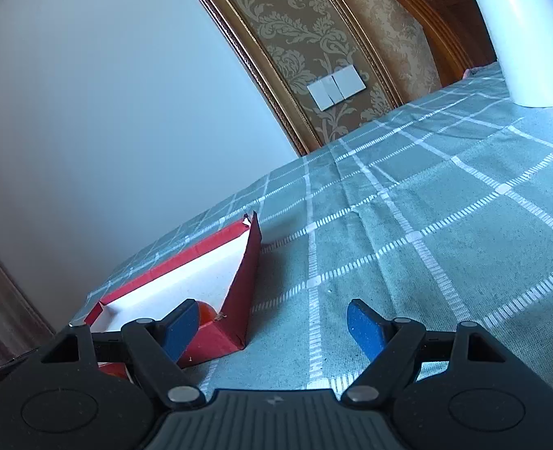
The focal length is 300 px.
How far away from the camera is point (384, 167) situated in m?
0.370

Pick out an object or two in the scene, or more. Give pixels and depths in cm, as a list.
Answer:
- checked teal worktop (461,221): 20.1 cm

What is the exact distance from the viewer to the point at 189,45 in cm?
80.3

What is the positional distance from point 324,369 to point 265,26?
913 mm

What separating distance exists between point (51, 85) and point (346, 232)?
1.105 meters

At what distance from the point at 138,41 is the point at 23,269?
0.965 metres

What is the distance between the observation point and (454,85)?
55.9cm

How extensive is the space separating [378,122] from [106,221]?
0.890 metres

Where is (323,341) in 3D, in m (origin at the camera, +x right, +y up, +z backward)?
(0.029, -0.072, -0.179)

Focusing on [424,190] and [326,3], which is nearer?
[424,190]

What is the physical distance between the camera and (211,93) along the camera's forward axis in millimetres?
863

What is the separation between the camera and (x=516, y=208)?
0.563ft

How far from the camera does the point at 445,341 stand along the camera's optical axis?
82 millimetres

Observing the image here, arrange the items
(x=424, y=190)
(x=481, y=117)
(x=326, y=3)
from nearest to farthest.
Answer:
1. (x=424, y=190)
2. (x=481, y=117)
3. (x=326, y=3)

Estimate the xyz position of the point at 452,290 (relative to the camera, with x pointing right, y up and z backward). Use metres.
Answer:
(0.104, -0.038, -0.156)

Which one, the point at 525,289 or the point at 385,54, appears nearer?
the point at 525,289

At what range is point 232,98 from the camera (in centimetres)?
87.7

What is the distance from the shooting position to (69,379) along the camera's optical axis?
5.1 centimetres
